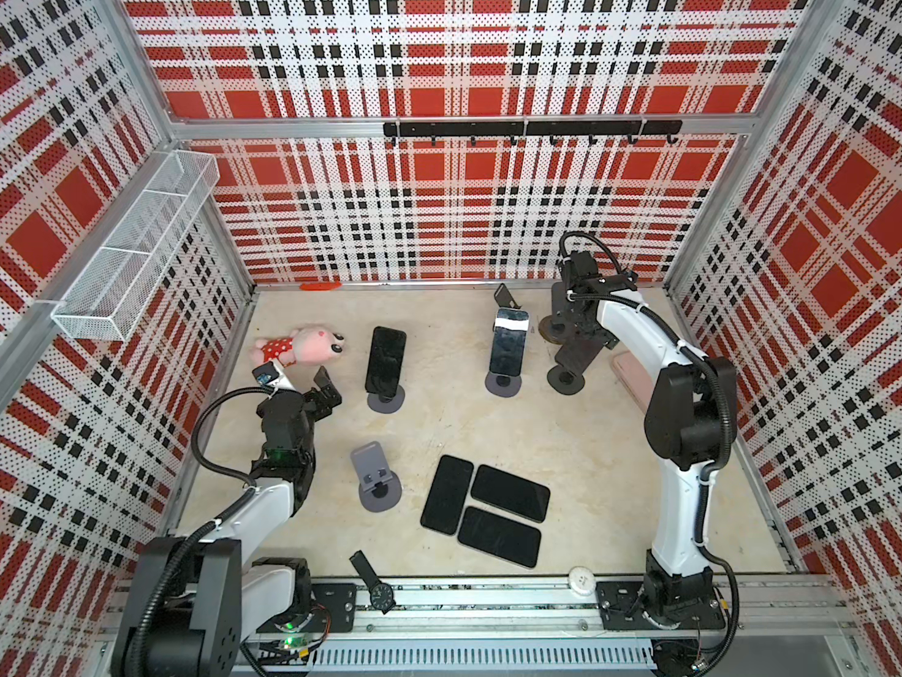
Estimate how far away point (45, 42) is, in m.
0.648
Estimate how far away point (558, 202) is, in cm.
109.5
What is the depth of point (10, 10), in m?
0.596
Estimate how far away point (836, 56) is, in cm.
75.5
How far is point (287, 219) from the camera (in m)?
1.112
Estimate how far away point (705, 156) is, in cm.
98.2
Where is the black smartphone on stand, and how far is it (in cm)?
(515, 541), 81.9 cm
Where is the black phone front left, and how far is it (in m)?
(450, 481), 0.883 m
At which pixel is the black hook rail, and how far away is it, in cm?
(551, 129), 89.3 cm
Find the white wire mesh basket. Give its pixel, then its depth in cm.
(106, 300), 69.3 cm
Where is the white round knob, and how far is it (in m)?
(582, 581), 0.766 m
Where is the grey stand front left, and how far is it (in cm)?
(379, 492), 87.3 cm
